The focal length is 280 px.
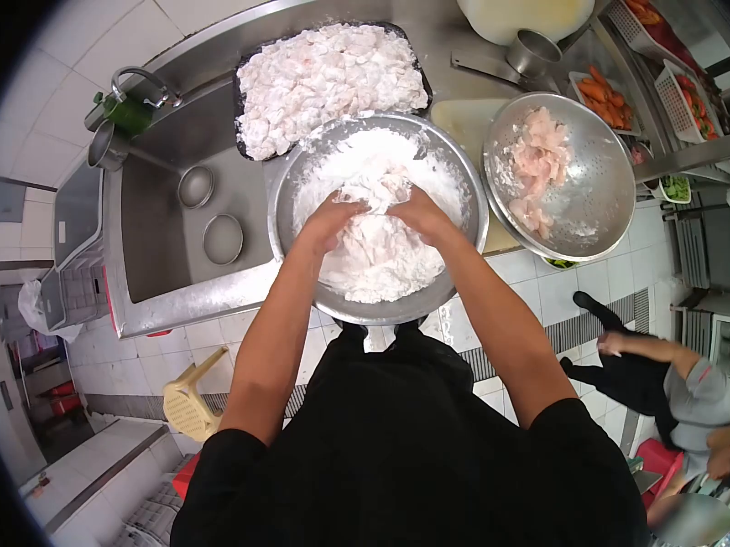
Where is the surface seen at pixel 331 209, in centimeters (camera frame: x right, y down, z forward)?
(-5.3, -9.8, 42.5)

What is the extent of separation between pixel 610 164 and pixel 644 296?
6.265 feet

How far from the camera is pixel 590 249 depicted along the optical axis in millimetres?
394

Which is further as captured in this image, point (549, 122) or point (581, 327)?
point (581, 327)

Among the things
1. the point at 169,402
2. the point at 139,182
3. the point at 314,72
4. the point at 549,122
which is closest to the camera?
the point at 549,122

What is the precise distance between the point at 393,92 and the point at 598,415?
2.450 metres

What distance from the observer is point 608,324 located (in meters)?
0.992

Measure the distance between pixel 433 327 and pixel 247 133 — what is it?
4.101 feet

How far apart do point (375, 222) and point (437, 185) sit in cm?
15.3

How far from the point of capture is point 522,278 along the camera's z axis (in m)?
1.394

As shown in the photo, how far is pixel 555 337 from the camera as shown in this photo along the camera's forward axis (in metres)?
1.448

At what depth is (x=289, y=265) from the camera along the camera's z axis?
0.400m

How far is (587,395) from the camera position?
1450 millimetres

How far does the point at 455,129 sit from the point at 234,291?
594 millimetres

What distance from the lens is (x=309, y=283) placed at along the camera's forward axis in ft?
1.369

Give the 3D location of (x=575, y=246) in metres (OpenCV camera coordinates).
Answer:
(0.394, -0.055, 0.419)

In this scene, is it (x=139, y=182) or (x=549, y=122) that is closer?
(x=549, y=122)

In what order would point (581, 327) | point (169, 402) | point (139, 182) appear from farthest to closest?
1. point (581, 327)
2. point (169, 402)
3. point (139, 182)

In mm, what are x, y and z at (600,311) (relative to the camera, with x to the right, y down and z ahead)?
(1254, 196, 1110)

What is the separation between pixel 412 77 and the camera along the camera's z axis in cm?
50.4

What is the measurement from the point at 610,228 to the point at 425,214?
1.246 ft

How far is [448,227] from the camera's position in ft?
1.315
